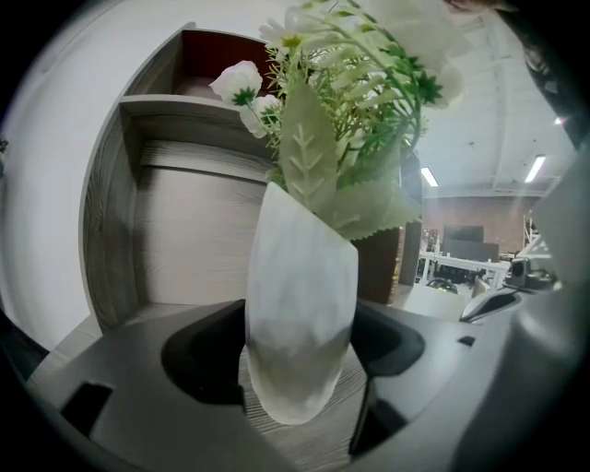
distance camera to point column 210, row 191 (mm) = 250
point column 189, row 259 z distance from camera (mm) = 239
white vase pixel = column 300, row 313
